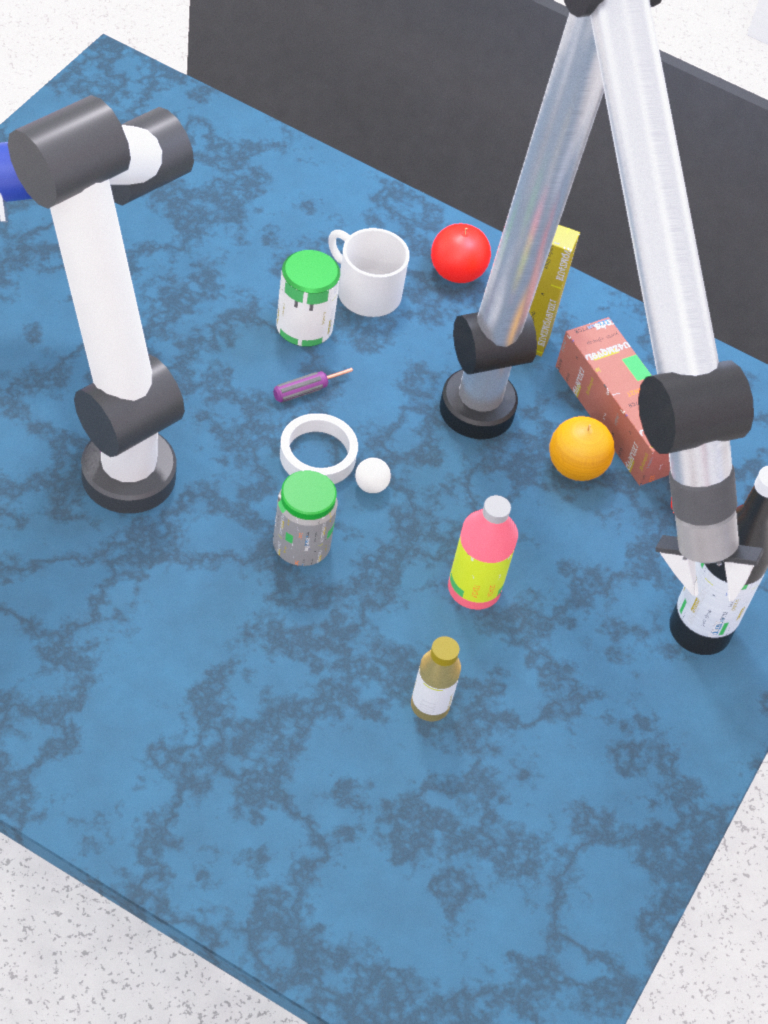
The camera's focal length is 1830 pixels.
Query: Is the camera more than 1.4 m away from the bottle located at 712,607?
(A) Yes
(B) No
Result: A
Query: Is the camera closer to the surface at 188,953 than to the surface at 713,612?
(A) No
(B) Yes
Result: A
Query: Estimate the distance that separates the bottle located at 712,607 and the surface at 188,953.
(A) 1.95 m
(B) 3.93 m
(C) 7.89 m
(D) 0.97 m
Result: D
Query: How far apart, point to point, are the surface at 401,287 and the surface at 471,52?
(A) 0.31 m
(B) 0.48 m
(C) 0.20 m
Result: B
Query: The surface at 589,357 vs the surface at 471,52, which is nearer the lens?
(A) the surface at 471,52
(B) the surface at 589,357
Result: B
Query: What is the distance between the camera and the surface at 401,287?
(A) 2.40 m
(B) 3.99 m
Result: A
